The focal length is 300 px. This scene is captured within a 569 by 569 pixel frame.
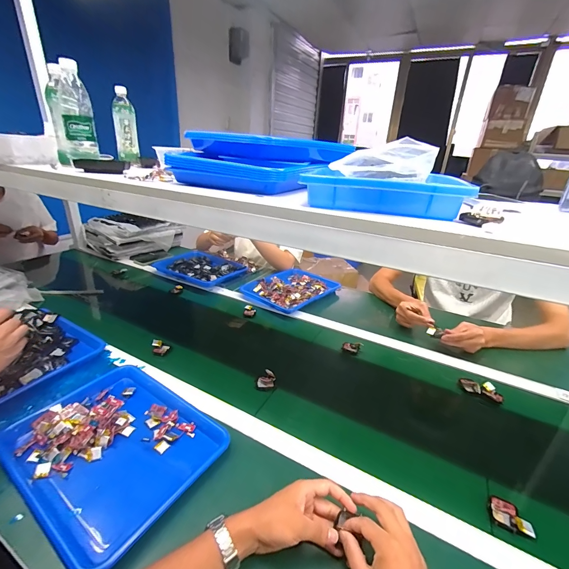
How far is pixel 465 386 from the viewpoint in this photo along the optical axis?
695mm

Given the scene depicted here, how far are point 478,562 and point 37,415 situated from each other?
72.1 centimetres

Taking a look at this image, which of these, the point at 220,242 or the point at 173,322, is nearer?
the point at 220,242

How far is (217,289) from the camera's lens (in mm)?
1091

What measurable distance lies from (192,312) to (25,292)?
1342 millimetres

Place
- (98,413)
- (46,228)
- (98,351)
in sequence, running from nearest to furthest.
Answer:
(98,413) → (98,351) → (46,228)

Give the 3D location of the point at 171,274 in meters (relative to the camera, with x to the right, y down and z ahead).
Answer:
(-0.432, -0.037, 1.161)

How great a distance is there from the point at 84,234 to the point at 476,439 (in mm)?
1761

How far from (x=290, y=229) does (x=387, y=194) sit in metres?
0.14

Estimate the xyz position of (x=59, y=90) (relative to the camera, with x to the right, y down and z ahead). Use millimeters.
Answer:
(-492, -423, 666)

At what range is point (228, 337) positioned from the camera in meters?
2.26

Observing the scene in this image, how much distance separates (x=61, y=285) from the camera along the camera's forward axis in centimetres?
142.7

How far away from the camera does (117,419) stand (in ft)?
1.78

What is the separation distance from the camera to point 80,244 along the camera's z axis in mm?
1441

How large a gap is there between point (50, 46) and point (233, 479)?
4.729 ft

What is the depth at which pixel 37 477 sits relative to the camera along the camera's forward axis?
46.8 cm

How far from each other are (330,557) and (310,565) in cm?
2.8

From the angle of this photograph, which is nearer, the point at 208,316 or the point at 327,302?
the point at 327,302

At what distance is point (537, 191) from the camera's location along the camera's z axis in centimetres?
76.4

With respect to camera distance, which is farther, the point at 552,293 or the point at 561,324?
the point at 561,324

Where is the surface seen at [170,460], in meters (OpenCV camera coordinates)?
(-0.189, 0.292, 0.507)

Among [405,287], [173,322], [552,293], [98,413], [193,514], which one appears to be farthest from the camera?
[173,322]

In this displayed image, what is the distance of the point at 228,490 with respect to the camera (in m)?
0.48
